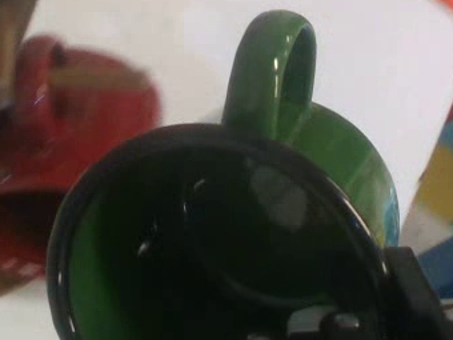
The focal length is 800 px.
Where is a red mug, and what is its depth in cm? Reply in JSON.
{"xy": [68, 118], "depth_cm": 36.5}
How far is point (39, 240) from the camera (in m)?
0.436
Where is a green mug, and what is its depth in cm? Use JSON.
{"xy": [201, 248], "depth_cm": 23.3}
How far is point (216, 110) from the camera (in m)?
0.569
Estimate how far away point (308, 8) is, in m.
0.653
